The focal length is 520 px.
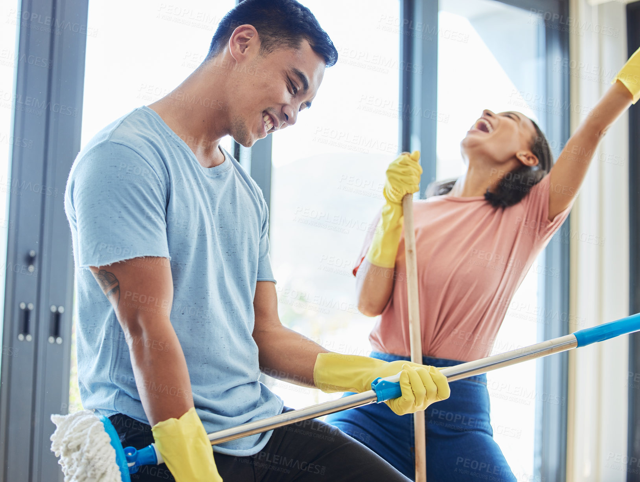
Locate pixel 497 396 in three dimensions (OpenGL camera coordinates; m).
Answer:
(0.73, -0.64, -2.16)

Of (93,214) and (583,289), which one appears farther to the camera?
(583,289)

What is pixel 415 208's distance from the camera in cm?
165

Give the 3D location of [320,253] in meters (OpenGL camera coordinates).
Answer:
(0.00, -0.05, -1.88)

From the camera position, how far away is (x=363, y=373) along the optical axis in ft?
3.57

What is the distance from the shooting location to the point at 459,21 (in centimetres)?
216

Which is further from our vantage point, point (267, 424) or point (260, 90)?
point (260, 90)

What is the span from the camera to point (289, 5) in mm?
1061

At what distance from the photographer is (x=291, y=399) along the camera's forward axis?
186cm

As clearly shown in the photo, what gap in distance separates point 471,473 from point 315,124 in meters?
1.20

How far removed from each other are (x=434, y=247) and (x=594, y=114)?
57 centimetres

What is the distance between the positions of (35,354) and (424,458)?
3.38 ft

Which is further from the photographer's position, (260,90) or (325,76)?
(325,76)

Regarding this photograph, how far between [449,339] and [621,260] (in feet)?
4.37

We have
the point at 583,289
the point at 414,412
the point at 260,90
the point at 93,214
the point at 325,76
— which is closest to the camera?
the point at 93,214

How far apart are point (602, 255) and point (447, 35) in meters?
1.17

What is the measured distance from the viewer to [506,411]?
224cm

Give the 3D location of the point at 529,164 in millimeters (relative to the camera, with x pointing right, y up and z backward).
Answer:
(658, 239, -1644)

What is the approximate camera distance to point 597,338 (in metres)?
0.93

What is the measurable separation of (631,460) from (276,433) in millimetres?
2053

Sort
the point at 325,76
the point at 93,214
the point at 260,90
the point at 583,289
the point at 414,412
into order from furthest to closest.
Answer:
1. the point at 583,289
2. the point at 325,76
3. the point at 414,412
4. the point at 260,90
5. the point at 93,214

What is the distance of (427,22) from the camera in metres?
2.04

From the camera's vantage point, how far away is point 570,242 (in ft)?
7.66
